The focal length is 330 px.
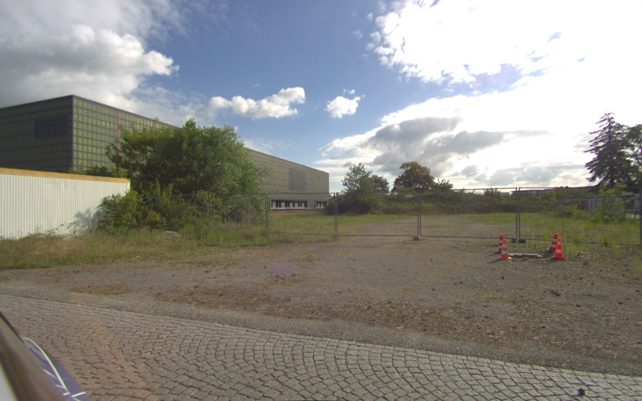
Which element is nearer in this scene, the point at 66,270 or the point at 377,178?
the point at 66,270

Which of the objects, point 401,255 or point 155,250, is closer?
point 401,255

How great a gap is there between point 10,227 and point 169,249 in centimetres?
527

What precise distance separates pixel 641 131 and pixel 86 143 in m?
98.6

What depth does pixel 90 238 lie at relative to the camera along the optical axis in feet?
40.0

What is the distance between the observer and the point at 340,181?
53.7 m

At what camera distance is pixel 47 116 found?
92.2 feet

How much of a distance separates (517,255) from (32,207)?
15730 millimetres

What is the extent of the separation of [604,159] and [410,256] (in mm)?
90951

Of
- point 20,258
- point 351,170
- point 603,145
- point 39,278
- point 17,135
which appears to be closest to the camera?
point 39,278

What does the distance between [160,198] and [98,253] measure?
257 inches

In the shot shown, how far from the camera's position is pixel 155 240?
13021mm

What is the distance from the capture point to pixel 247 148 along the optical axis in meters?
23.6

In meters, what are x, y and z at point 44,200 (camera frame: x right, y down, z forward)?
(-9.93, 0.03, 12.21)

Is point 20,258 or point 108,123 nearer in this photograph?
point 20,258

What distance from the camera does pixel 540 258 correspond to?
8347 millimetres

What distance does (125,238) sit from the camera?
12.7 metres

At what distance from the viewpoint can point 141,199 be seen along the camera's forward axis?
1513cm

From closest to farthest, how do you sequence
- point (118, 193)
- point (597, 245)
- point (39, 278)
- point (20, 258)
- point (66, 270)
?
1. point (39, 278)
2. point (66, 270)
3. point (20, 258)
4. point (597, 245)
5. point (118, 193)

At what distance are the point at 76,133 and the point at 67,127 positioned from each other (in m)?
0.78

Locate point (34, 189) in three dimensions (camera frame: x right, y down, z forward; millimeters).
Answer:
(-10039, -335, 11904)

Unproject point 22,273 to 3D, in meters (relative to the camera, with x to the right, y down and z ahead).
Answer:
(-6.66, 1.64, 7.58)

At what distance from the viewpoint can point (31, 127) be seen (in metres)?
28.8
